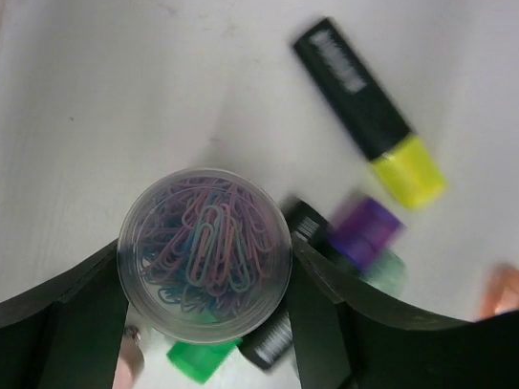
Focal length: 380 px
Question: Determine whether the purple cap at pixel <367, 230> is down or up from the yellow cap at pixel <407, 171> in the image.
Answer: Down

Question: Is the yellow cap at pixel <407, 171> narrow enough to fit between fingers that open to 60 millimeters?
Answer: Yes

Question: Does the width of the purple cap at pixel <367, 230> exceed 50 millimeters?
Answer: No

